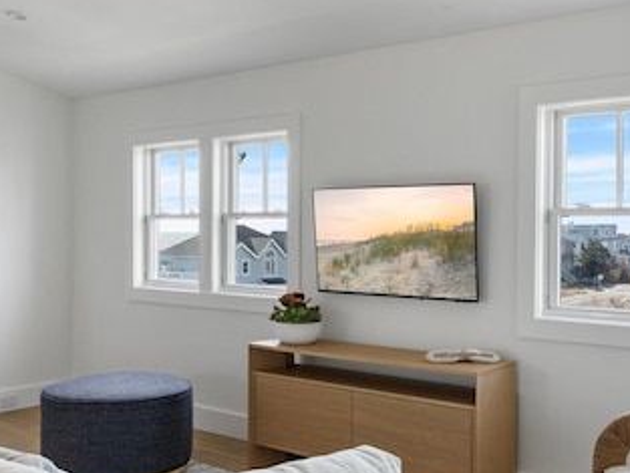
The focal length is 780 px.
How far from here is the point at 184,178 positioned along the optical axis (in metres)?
5.71

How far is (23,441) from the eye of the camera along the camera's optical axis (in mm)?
4974

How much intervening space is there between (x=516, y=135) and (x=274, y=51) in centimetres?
158

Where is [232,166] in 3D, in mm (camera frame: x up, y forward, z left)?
(485, 5384, 570)

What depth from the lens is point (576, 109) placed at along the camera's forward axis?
388cm

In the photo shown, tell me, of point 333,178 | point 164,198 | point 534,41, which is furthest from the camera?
point 164,198

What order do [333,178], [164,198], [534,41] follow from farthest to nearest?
[164,198], [333,178], [534,41]

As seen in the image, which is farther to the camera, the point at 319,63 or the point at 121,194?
the point at 121,194

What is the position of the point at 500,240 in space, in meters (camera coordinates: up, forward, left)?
(-0.02, 4.01, -0.94)

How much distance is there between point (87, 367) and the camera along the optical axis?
6215 mm

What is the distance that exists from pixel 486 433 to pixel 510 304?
2.26 feet

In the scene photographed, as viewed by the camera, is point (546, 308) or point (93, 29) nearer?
point (546, 308)

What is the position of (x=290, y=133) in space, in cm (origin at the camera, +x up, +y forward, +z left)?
(64, 487, 15)

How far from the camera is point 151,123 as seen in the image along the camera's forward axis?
569 cm

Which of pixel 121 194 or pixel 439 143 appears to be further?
pixel 121 194

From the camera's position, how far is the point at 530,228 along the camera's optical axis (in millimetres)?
3909

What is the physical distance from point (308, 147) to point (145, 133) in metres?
1.54

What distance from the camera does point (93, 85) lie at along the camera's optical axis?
5.84 meters

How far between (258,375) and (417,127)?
1650 mm

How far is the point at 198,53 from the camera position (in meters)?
4.90

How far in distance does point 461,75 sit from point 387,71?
0.47 metres

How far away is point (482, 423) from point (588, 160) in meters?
1.40

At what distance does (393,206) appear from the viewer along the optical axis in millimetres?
4355
